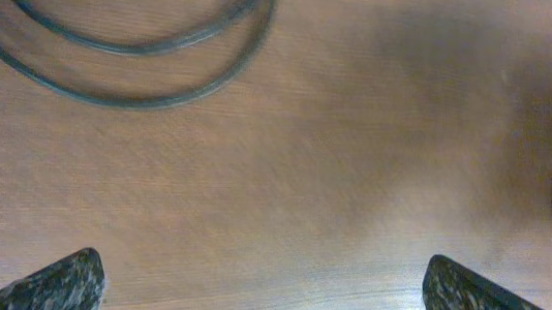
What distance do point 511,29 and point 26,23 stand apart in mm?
415

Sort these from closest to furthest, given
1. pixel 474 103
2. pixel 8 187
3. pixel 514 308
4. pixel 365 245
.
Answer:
pixel 514 308 → pixel 8 187 → pixel 365 245 → pixel 474 103

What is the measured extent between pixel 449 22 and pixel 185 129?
258mm

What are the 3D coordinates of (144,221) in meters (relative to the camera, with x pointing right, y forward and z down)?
(-0.092, 0.232, 0.047)

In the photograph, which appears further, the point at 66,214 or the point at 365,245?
the point at 365,245

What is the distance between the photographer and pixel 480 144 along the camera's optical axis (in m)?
0.312

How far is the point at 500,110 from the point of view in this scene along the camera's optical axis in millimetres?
320

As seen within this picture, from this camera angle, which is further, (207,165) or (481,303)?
(207,165)

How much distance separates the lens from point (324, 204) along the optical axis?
0.269 metres

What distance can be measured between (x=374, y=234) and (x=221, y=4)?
220mm

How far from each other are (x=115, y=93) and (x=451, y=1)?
0.304 meters

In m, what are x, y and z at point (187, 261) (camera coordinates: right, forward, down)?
(-0.063, 0.239, 0.076)

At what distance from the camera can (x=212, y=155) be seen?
0.811ft

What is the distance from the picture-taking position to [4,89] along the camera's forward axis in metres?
0.213

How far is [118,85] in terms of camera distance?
0.760 feet

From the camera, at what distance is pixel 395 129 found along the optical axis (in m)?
0.289

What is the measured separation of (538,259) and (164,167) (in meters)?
0.353

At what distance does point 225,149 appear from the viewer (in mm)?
250

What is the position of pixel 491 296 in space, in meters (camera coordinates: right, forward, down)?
(0.046, 0.072, 0.030)

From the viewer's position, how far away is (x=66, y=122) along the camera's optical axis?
222 mm

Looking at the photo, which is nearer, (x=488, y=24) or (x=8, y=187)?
(x=8, y=187)

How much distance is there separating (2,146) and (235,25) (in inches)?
7.03

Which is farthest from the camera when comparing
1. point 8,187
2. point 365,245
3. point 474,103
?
point 474,103
